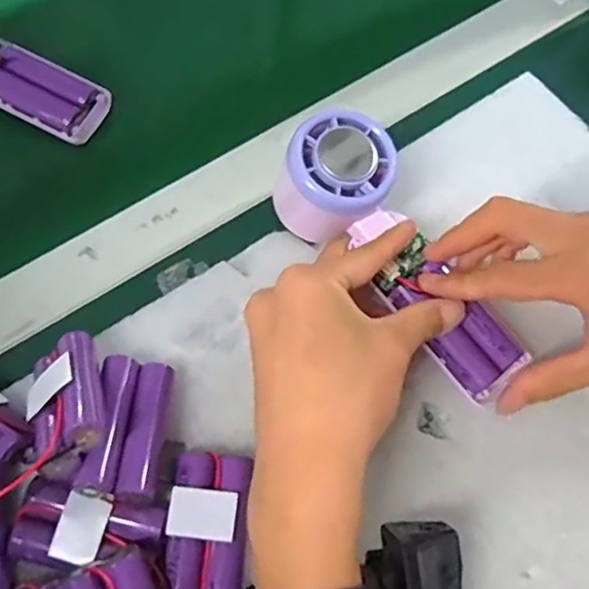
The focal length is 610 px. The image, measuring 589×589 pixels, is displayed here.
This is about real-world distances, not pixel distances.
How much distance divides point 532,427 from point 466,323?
0.06m

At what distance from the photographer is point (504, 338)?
12.34 inches

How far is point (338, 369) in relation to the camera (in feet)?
0.83

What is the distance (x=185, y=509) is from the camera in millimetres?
277

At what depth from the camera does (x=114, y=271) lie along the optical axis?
351 mm

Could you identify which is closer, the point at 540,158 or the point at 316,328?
the point at 316,328

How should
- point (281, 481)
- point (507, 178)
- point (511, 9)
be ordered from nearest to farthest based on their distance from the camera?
point (281, 481) → point (507, 178) → point (511, 9)

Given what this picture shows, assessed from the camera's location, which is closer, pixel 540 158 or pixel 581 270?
pixel 581 270

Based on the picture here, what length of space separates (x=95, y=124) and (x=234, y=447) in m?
0.22

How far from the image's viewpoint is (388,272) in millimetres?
316

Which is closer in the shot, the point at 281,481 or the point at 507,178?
the point at 281,481

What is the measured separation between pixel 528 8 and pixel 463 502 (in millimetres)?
340

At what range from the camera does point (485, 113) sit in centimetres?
38.6

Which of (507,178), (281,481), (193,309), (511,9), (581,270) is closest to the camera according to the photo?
(281,481)

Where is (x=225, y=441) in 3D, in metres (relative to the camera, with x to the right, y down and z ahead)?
(-0.035, 0.074, 0.310)

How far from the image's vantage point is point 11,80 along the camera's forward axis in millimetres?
376

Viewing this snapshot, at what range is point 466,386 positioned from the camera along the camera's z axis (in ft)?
1.02

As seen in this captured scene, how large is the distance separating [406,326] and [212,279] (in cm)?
11.5

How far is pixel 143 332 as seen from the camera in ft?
1.07

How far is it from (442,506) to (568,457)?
0.07m

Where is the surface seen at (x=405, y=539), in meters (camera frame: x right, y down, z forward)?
(0.045, 0.100, 0.257)

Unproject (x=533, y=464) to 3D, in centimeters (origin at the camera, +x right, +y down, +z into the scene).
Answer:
(11.8, 8.4, 31.3)

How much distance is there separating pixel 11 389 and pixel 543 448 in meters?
0.27
